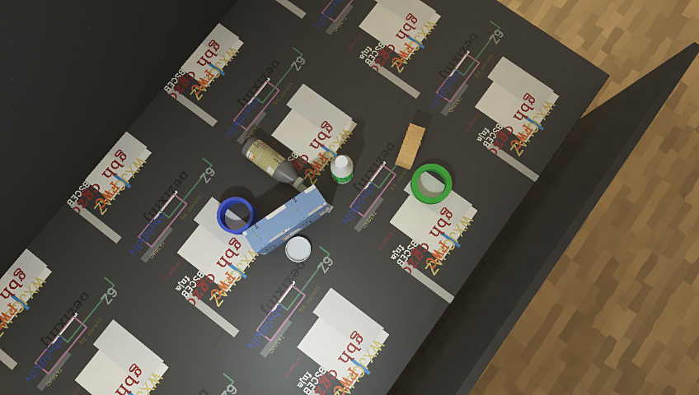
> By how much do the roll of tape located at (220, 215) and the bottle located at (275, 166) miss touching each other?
0.089 m
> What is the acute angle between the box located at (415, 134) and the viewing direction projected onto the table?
21 deg
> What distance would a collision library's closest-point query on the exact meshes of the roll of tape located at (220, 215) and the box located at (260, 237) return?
0.018 m
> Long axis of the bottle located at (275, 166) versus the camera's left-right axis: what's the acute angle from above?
37 deg
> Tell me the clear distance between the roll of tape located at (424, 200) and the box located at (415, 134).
0.015 m
